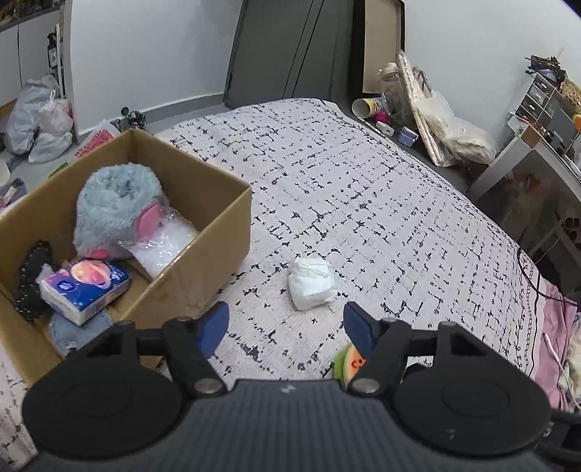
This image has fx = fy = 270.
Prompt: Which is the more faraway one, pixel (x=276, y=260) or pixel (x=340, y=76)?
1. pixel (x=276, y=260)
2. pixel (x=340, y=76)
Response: 2

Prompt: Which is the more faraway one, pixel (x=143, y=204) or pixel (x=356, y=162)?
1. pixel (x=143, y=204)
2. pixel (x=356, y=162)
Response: 2

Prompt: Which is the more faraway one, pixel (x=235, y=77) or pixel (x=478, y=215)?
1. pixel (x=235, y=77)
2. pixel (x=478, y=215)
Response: 1

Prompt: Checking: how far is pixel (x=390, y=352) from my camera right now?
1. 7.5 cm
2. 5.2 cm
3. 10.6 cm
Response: 1

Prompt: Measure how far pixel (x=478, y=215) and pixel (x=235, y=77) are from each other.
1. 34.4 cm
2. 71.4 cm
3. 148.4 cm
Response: 3

